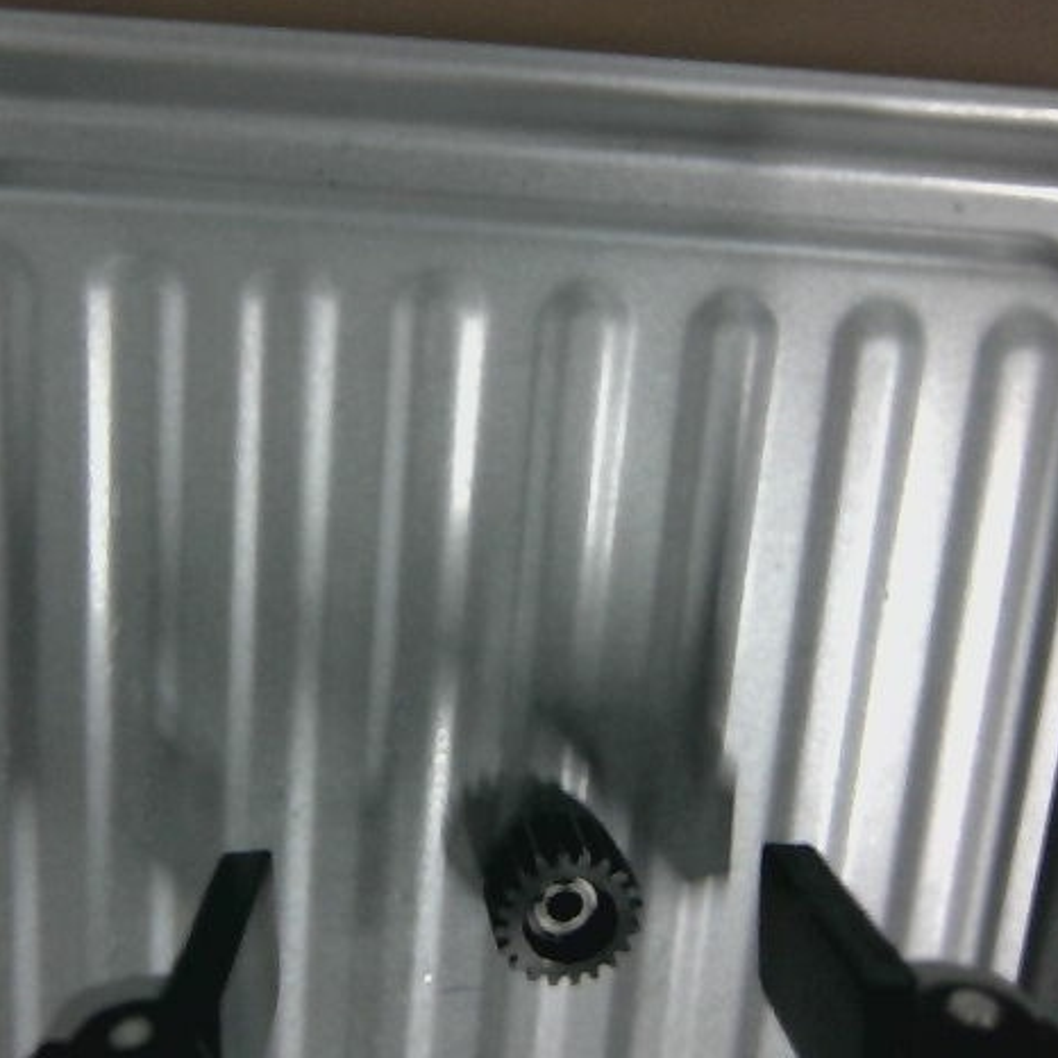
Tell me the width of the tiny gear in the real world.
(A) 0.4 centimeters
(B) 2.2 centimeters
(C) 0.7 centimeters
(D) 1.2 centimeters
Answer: B
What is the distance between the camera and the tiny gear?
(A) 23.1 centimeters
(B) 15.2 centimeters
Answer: B
